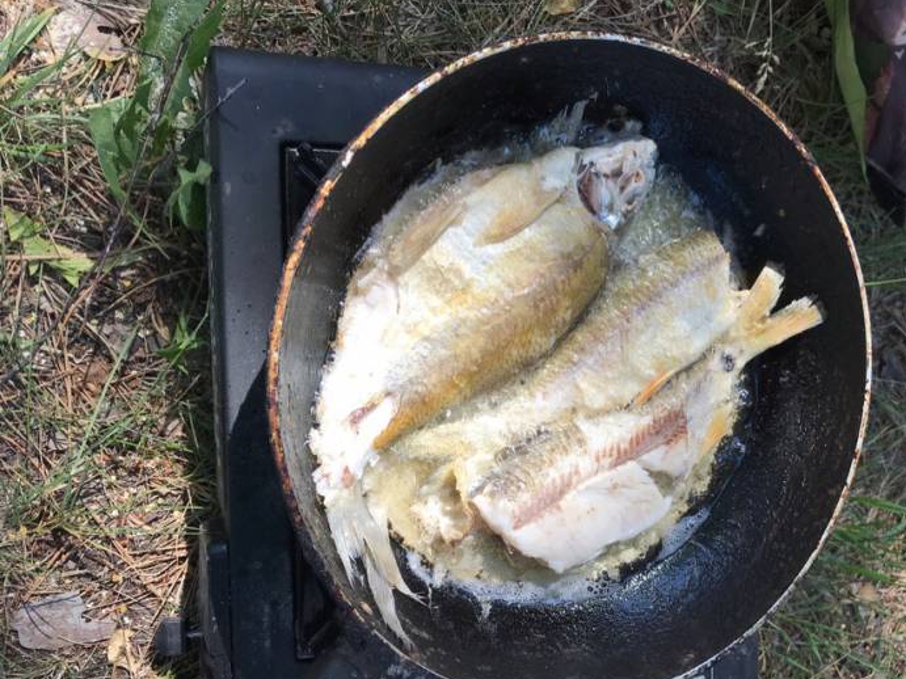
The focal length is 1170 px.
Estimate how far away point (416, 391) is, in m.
0.475
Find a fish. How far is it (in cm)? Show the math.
Position in the image: (462, 316)
Edge pixels: (324, 505), (631, 139)
Size in the image = sqrt((631 - 324)^2 + (505 - 139)^2) = 478 px
True size: about 19.9 cm
Distance = focal length * true size / size in the image = 1170 * 19.9 / 478 = 48.7 cm
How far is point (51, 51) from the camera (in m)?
0.554
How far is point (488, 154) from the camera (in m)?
0.524
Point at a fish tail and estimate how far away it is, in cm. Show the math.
Position in the image: (367, 549)
Edge pixels: (342, 494), (409, 644)
Size in the image = sqrt((409 - 342)^2 + (644 - 494)^2) = 164 px
True size: about 6.4 cm
Distance = focal length * true size / size in the image = 1170 * 6.4 / 164 = 45.7 cm
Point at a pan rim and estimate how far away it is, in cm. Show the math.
Position in the image: (293, 271)
Edge pixels: (424, 670), (649, 41)
Size in the image = sqrt((649 - 424)^2 + (670 - 41)^2) = 668 px
True size: about 23.7 cm
Distance = focal length * true size / size in the image = 1170 * 23.7 / 668 = 41.5 cm
